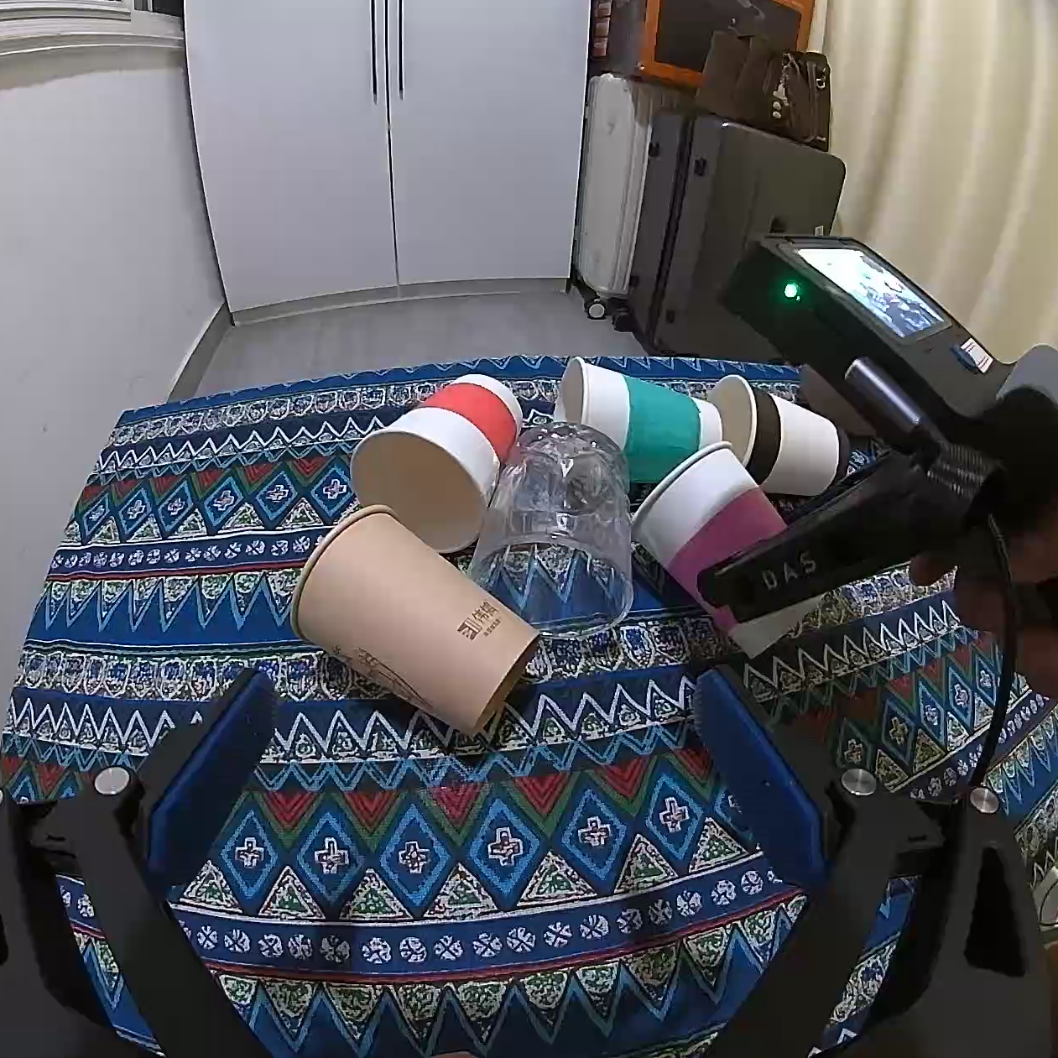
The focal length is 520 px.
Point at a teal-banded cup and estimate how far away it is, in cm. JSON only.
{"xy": [656, 423], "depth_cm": 27.2}
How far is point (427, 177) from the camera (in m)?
1.106
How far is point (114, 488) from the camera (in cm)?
30.5
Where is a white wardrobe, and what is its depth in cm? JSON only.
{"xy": [386, 124], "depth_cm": 97.5}
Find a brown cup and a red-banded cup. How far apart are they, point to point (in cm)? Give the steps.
Brown cup: pixel (377, 597), depth: about 19.1 cm
Red-banded cup: pixel (433, 465), depth: about 23.7 cm
Offset in the image plane: about 5.8 cm
Depth offset = 23.7 - 19.1 = 4.6 cm
Straight-line distance = sqrt(offset in the image plane^2 + depth offset^2) = sqrt(5.8^2 + 4.6^2) = 7.4 cm
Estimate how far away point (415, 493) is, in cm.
25.0
